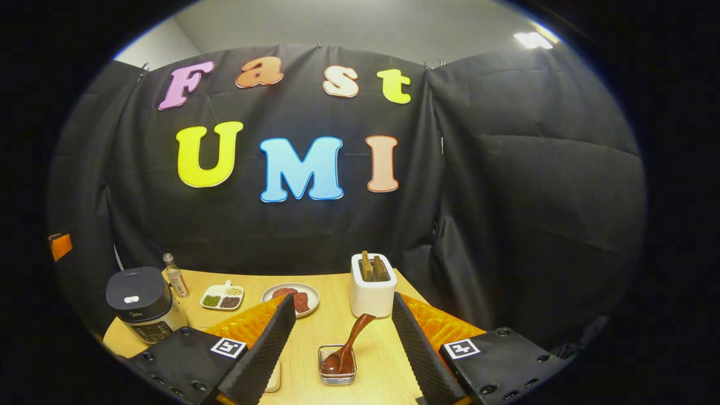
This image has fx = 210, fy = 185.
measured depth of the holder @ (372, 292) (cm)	51
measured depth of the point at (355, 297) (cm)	52
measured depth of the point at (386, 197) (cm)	102
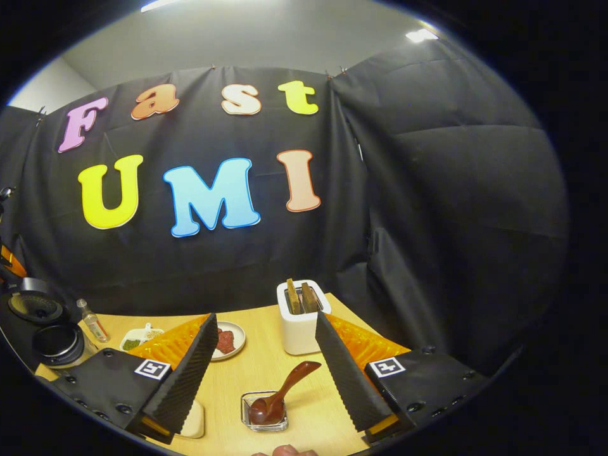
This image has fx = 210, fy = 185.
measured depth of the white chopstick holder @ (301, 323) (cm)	41
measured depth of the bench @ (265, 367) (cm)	39
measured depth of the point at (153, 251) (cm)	64
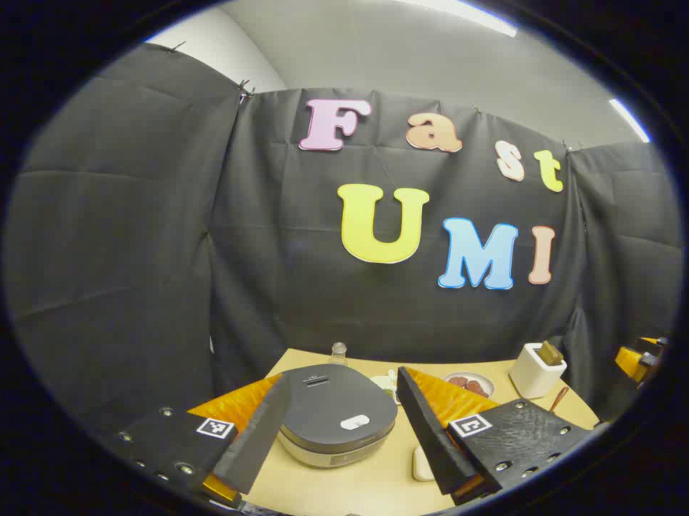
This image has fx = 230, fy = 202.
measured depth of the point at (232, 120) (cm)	84
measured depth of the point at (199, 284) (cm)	79
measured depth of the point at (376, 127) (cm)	86
